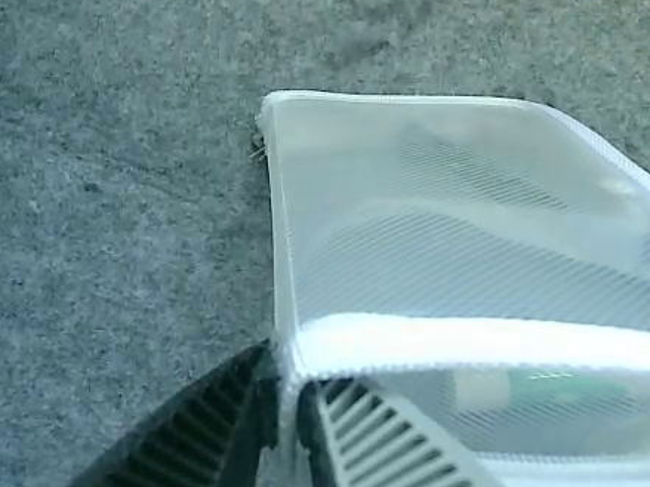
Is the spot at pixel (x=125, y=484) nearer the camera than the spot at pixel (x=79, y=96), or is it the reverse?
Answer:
the spot at pixel (x=125, y=484)
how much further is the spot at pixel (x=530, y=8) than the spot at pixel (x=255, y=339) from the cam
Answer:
around 0.05 m
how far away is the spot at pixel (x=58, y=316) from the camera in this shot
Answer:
around 0.29 m
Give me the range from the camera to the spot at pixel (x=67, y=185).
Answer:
around 0.30 m
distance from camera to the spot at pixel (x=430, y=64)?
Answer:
around 0.32 m
